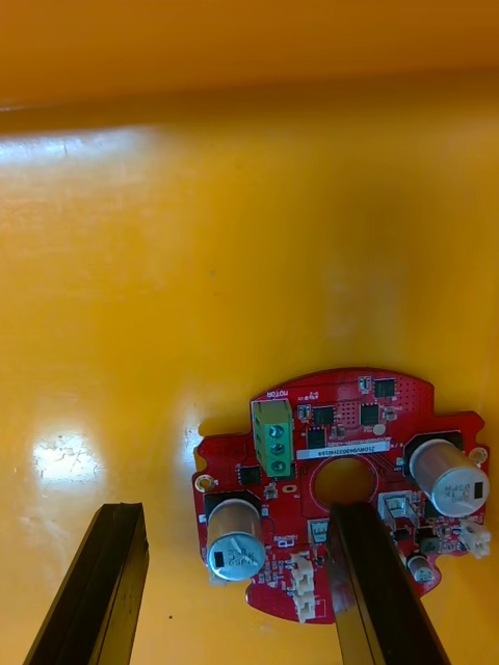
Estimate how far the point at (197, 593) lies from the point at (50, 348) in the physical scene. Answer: I get 10.9 centimeters.
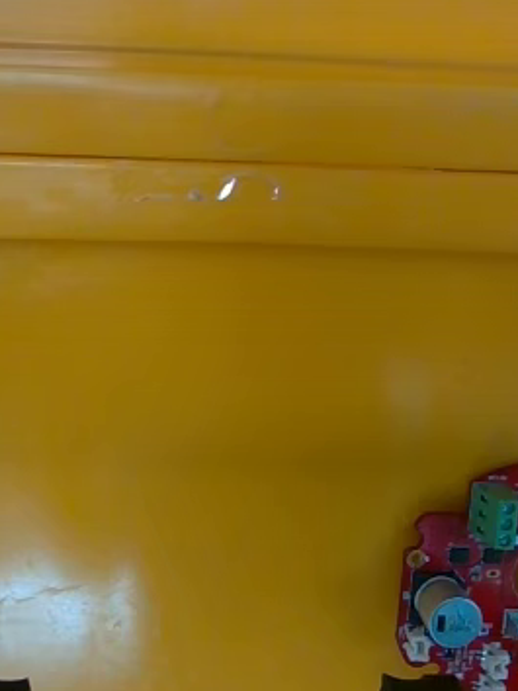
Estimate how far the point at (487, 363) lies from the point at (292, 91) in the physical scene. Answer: I get 12.2 centimeters.
